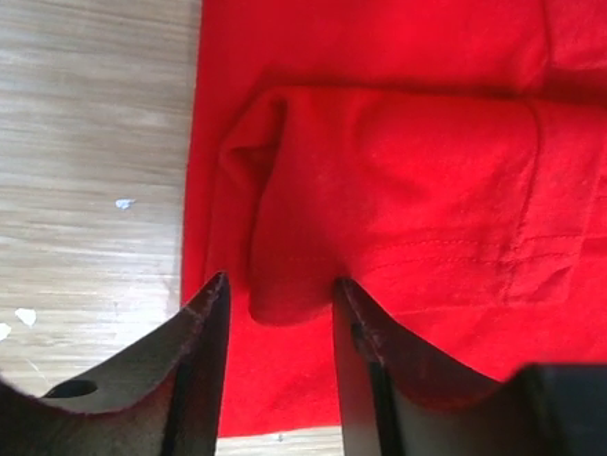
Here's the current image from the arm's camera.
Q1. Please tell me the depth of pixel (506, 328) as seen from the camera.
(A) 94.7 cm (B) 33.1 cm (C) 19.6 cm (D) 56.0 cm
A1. (C)

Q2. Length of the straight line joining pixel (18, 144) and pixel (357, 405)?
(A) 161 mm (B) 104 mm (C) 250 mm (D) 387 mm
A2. (B)

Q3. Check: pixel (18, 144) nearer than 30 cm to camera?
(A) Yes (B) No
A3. (A)

